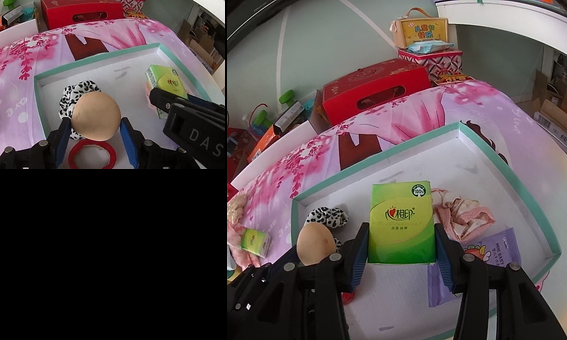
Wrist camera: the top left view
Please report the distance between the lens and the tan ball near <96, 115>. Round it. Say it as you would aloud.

eleven centimetres

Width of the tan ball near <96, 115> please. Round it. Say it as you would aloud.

five centimetres

